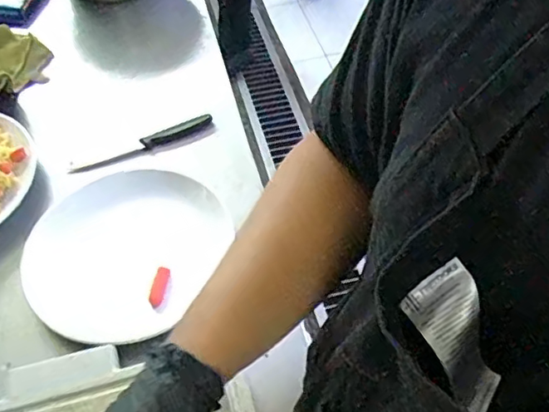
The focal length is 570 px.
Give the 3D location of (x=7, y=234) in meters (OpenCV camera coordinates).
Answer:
(-0.318, 0.034, 0.677)

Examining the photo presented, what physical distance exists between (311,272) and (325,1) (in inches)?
92.66

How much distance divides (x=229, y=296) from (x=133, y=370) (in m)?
0.237

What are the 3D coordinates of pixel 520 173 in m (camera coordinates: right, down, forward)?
(0.131, -0.017, 0.303)

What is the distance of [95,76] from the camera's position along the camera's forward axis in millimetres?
912

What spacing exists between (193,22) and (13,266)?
578mm

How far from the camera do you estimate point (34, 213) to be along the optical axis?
2.273ft

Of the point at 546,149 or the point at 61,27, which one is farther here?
the point at 61,27

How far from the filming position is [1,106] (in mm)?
821

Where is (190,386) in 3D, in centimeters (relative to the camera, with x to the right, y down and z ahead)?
(-4.8, 10.3, 32.5)

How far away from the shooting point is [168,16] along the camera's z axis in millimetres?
1015

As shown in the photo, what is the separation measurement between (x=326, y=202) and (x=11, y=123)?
0.571 meters

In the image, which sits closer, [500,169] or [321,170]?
[500,169]

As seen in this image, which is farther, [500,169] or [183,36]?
[183,36]

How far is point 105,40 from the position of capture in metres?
0.941

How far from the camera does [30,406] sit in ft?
1.736

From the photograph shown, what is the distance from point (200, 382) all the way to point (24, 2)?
920 mm

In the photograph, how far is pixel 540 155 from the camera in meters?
0.297

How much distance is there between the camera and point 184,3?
1.030 m

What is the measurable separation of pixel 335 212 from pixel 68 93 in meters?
0.640

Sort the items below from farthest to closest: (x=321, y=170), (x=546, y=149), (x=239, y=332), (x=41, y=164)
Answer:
1. (x=41, y=164)
2. (x=321, y=170)
3. (x=239, y=332)
4. (x=546, y=149)

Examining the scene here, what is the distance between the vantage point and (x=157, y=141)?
770 millimetres

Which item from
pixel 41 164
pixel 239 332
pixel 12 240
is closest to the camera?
pixel 239 332
